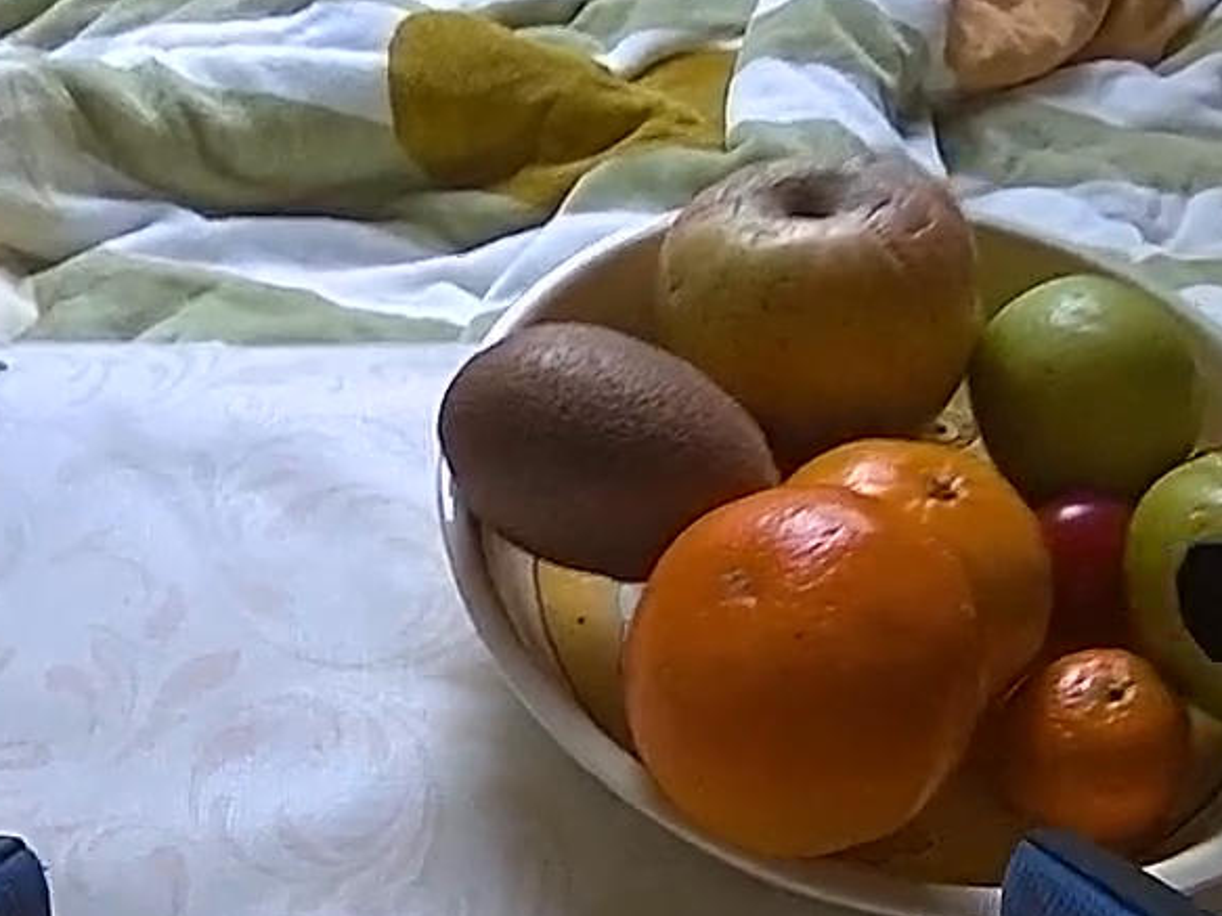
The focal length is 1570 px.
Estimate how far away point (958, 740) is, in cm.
23.2
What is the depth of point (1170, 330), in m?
0.311
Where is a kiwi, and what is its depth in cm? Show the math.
Position in the image: (587, 445)
Edges: (482, 522), (695, 367)
Size in pixels = √((695 − 482)² + (522 − 367)²) = 263 px
Actual size ≈ 4.6 cm
Depth = focal length × actual size / size in pixels = 1570 × 4.6 / 263 = 27.5 cm
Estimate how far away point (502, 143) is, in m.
0.713
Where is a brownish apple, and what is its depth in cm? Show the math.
Position in the image: (820, 294)
Edges: (656, 321), (976, 306)
Size in pixels = √((976 − 656)² + (321 − 306)²) = 320 px
Actual size ≈ 6.7 cm
Depth = focal length × actual size / size in pixels = 1570 × 6.7 / 320 = 32.9 cm
